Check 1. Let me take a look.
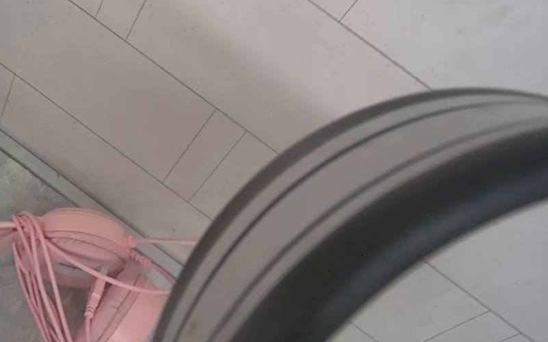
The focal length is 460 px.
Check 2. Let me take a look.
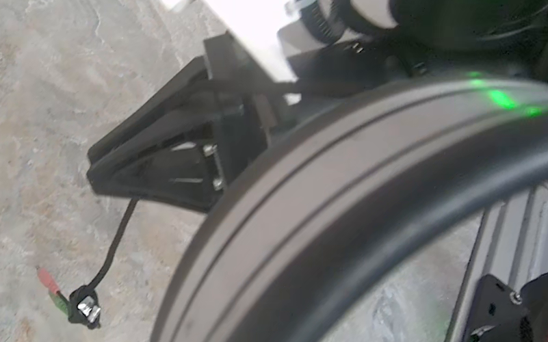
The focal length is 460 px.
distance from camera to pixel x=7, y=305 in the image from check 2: 15 in
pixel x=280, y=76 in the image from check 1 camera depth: 17 in
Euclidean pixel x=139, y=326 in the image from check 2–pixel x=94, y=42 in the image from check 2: 14 in
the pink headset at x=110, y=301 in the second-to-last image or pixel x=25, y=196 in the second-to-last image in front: The pink headset at x=110, y=301 in the second-to-last image
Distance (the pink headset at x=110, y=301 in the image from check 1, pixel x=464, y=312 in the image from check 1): 15 in
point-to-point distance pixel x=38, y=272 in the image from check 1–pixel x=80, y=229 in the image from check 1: 2 in
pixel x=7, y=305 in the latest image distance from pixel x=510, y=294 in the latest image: 21 in
